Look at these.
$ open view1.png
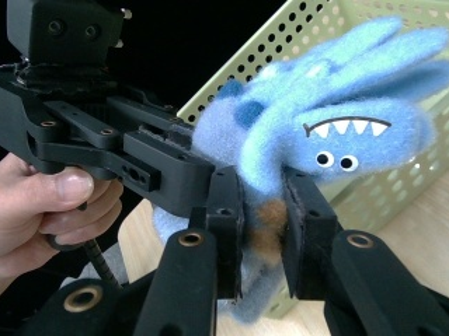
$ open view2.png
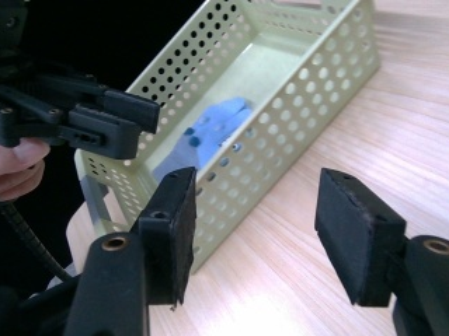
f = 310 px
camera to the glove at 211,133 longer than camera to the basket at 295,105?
Yes
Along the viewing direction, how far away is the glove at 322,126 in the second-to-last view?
~86 mm
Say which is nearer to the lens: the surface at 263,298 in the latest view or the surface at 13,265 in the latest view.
The surface at 263,298 in the latest view
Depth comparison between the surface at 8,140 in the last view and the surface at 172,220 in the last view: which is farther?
The surface at 8,140 in the last view
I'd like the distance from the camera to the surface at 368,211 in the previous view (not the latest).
~198 mm
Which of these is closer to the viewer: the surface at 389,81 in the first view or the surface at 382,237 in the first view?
The surface at 389,81 in the first view
